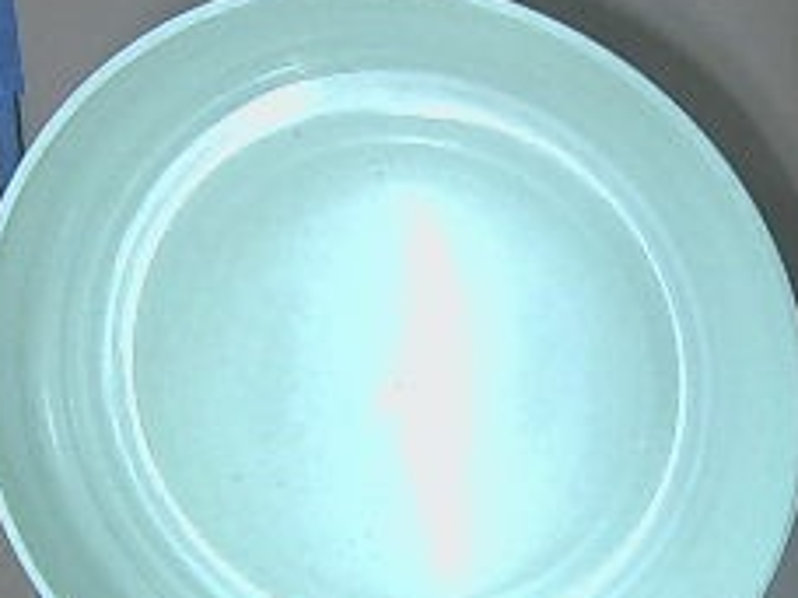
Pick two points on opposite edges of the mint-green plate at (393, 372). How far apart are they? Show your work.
Real size ≈ 19.7 cm
Edges: (9, 196), (770, 576)
Size in pixels = sqrt((770 - 9)^2 + (576 - 196)^2) = 851 px
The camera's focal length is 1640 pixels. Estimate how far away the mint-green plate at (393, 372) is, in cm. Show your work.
Distance = focal length * real size / size in pixels = 1640 * 19.7 / 851 = 38.0 cm
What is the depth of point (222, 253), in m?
0.395
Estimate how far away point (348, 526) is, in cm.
41.1
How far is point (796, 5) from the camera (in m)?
0.372
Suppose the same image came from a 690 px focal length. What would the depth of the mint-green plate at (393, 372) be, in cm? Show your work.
Distance = focal length * real size / size in pixels = 690 * 19.7 / 851 = 16.0 cm
